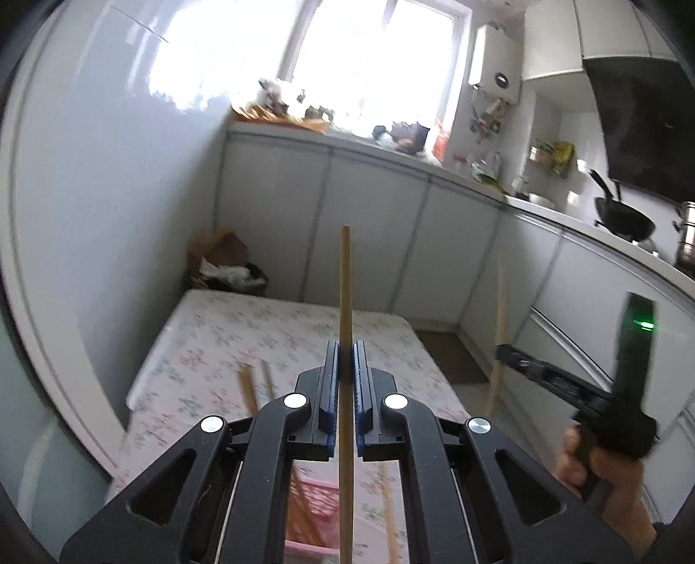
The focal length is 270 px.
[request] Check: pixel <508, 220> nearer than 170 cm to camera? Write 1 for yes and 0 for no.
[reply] 1
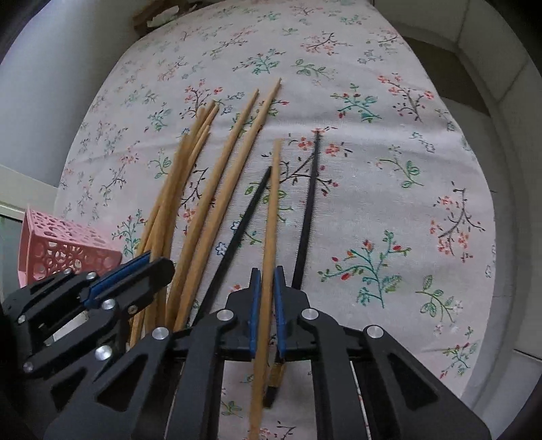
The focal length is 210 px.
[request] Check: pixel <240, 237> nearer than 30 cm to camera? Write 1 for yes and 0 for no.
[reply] 1
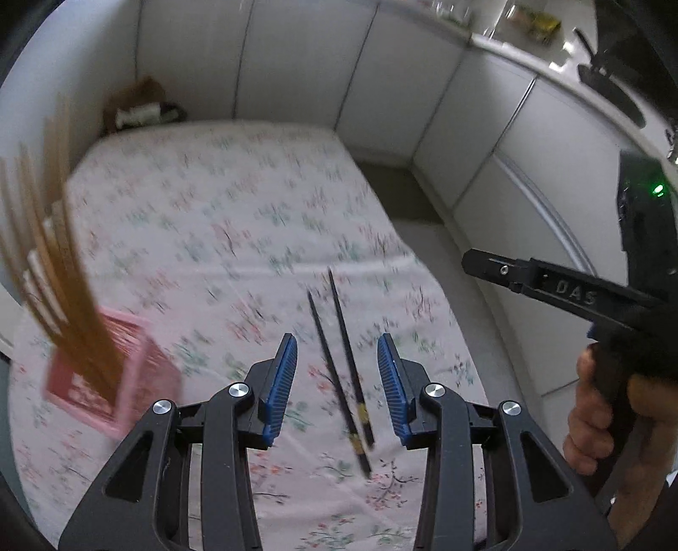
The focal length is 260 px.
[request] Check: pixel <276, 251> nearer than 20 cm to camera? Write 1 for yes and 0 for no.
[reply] 0
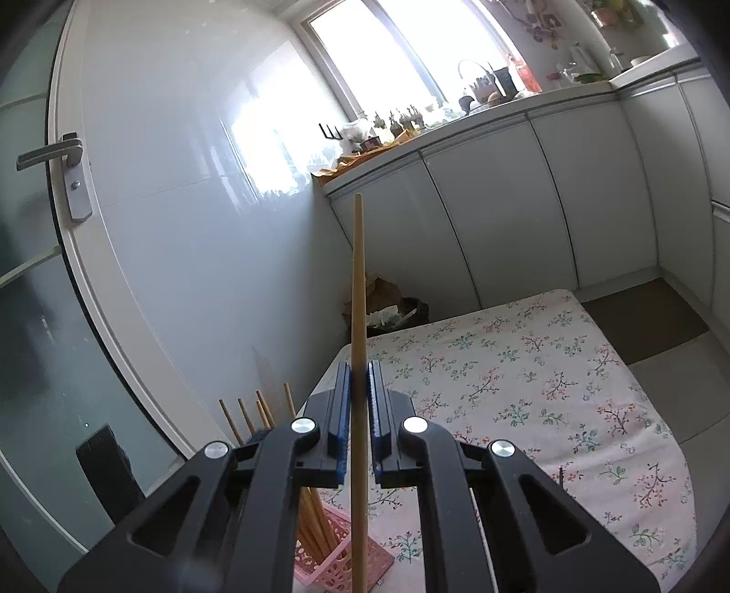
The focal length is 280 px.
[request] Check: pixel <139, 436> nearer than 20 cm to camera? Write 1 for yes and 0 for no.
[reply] 0
